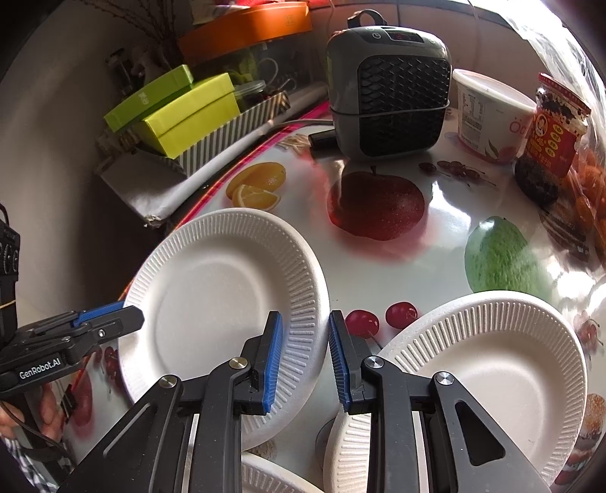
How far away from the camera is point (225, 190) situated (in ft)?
0.764

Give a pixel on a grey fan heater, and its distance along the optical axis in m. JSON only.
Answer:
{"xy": [390, 83], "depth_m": 0.131}

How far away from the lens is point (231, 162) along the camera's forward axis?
327mm

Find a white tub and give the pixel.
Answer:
(488, 117)

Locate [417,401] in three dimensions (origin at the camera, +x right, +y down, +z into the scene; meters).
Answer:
(0.040, 0.049, 0.062)

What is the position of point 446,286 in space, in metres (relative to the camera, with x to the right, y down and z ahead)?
(0.094, 0.019, 0.131)

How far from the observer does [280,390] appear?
0.342 feet

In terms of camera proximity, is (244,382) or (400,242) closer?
(244,382)

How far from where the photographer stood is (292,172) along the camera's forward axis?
22.5cm

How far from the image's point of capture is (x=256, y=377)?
7.3 centimetres

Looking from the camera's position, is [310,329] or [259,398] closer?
[259,398]

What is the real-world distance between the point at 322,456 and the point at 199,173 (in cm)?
33.8

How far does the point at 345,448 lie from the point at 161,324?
0.512 feet

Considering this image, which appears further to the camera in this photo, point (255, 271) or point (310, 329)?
point (255, 271)

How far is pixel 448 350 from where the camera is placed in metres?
0.100

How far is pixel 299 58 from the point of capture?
367mm

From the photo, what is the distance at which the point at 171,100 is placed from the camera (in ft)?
0.807

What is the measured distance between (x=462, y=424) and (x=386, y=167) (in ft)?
0.703

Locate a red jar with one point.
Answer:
(553, 140)

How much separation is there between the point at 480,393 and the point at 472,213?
141 mm
